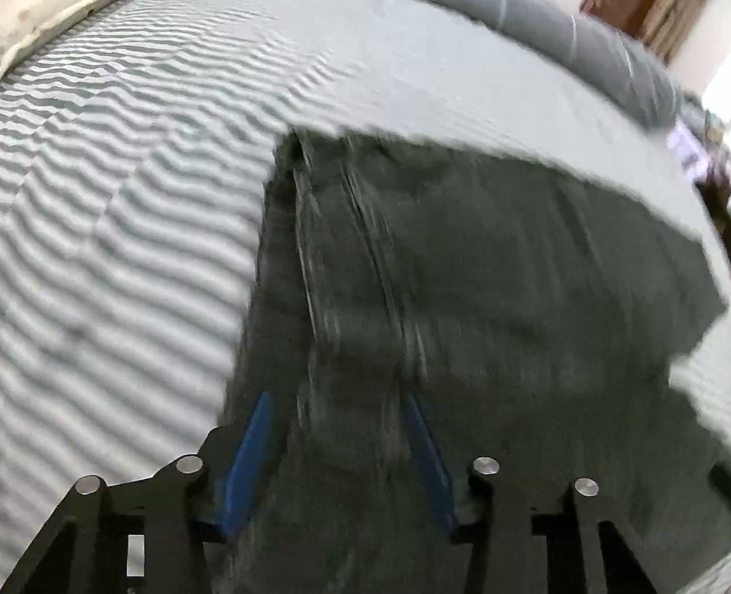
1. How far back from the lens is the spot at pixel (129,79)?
9.6 inches
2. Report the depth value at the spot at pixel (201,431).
5.8 inches
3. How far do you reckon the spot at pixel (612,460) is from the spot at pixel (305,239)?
10.6 inches
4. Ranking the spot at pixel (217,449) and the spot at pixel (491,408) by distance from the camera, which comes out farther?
the spot at pixel (491,408)
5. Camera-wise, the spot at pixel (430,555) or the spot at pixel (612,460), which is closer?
the spot at pixel (430,555)
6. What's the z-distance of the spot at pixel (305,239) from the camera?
7.9 inches
